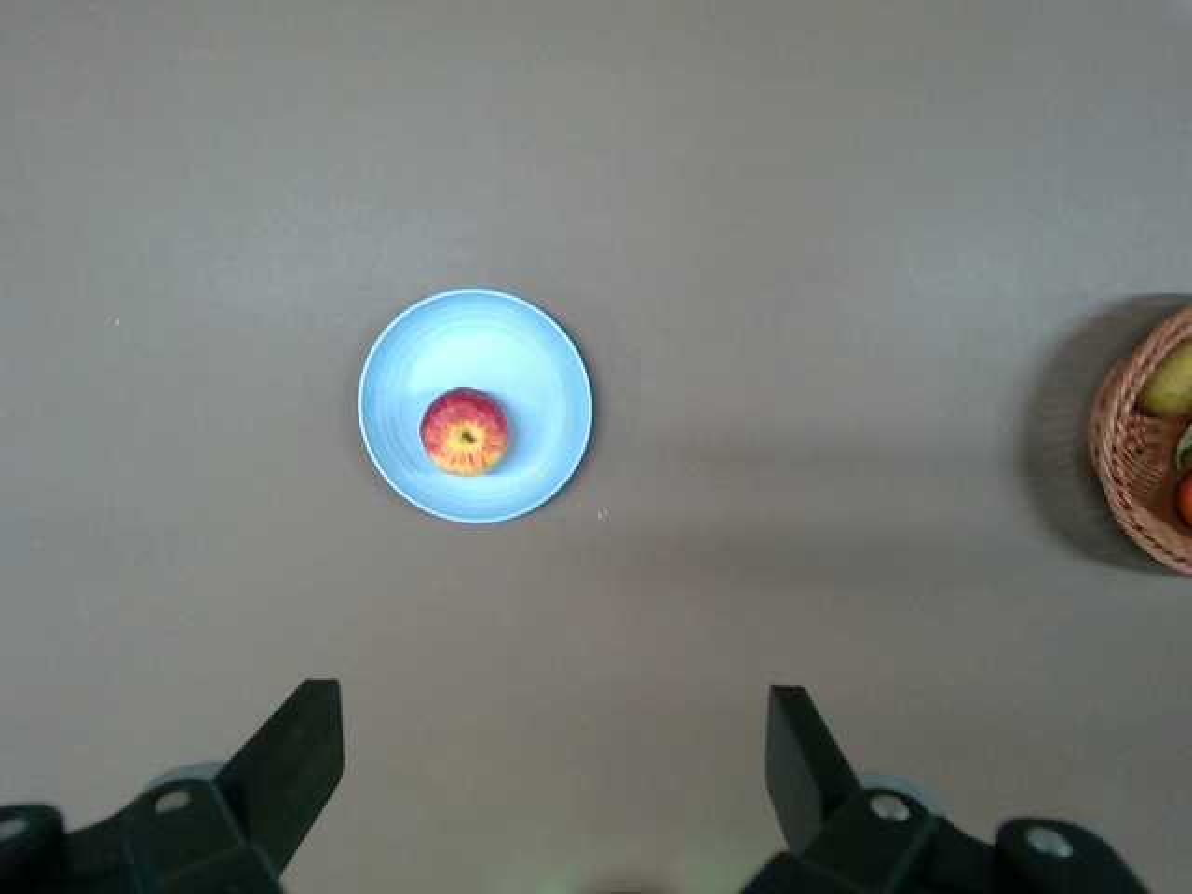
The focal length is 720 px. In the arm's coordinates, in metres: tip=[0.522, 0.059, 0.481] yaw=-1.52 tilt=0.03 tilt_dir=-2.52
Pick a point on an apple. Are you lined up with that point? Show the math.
Apple: at (466, 429)
Spot straight below the gripper: (583, 465)
Error right in the picture ≈ -0.091 m
Error up in the picture ≈ 0.040 m
Picture right, in the arm's axes = (cos(yaw), sin(yaw)) = (cos(-1.52), sin(-1.52)) = (0.051, -0.999)
Picture up, in the arm's axes = (-sin(yaw), cos(yaw)) = (0.999, 0.051)
Move = error right × picture right + error up × picture up = -0.091 × (0.051, -0.999) + 0.040 × (0.999, 0.051) = (0.035, 0.093) m
Target = tip + move = (0.522, 0.059) + (0.035, 0.093) = (0.557, 0.152) m
Distance to move = √(0.035² + 0.093²) = 0.099 m
Lined up (within 0.02 m)? 0.099 ≥ 0.02, so no
